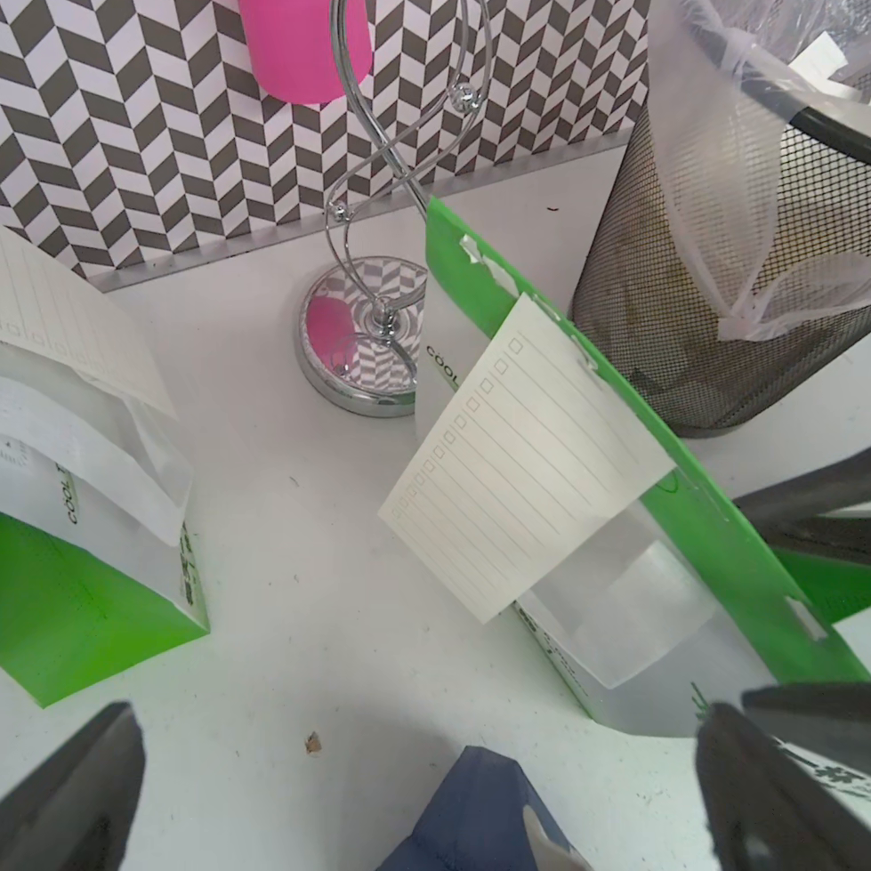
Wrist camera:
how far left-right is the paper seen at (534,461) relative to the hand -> That's 5.3 cm right.
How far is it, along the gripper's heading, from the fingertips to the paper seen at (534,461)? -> That'd be 12.5 cm.
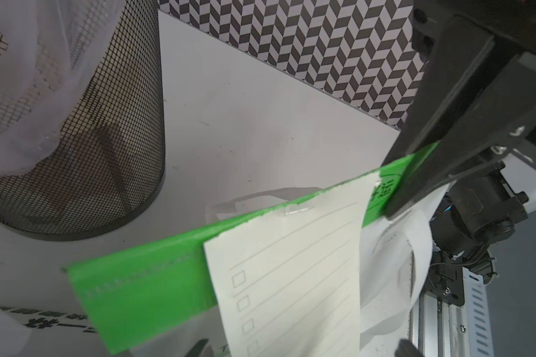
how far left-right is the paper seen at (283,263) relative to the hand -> That's 0.3 cm left.
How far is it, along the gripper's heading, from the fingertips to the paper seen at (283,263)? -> That'd be 1.1 cm.
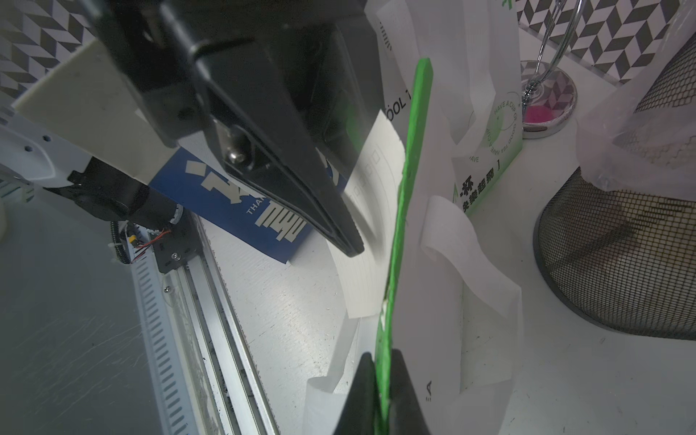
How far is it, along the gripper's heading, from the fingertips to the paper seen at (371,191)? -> That'd be 4.5 cm.
